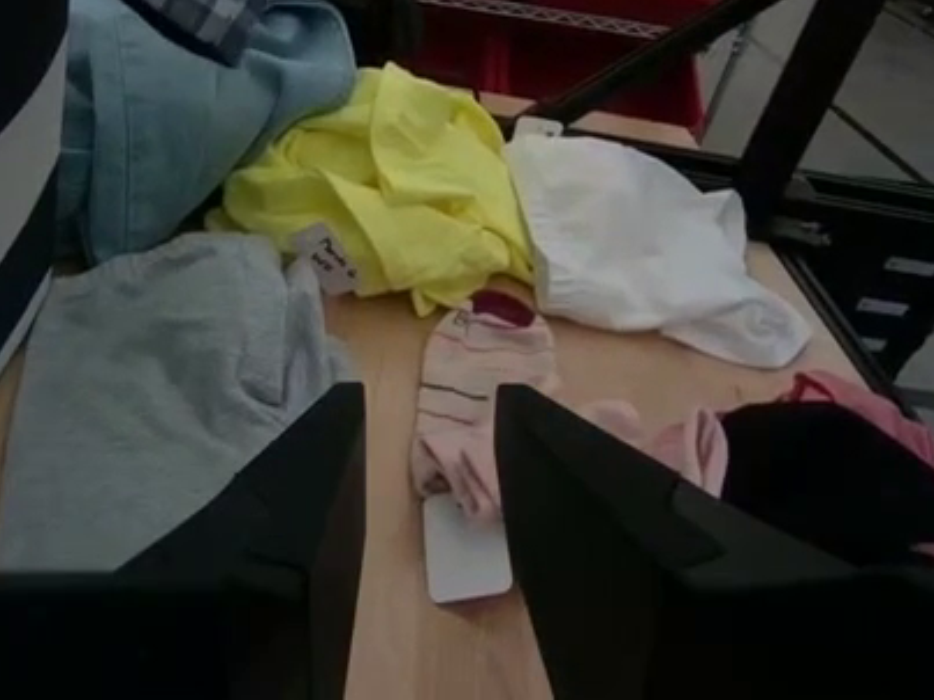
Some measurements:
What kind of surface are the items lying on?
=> They are lying on a light brown, wood-like tabletop.
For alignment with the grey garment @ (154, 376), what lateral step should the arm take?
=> Left: 121 mm.
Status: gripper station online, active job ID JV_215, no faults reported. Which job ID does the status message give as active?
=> JV_215
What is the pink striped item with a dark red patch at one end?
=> It is a sock.
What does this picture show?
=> A dark two-jawed gripper is held over a surface strewn with clothing, including socks and crumpled garments in several colours.
